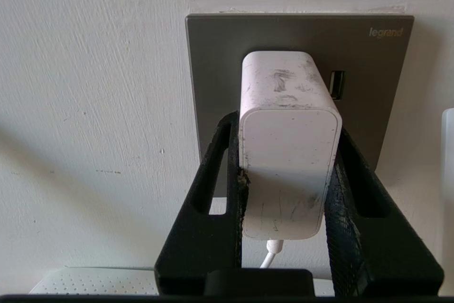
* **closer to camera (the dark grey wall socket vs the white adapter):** The white adapter.
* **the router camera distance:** 19 cm.
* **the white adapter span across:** 3 cm.
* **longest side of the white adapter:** 7 cm.
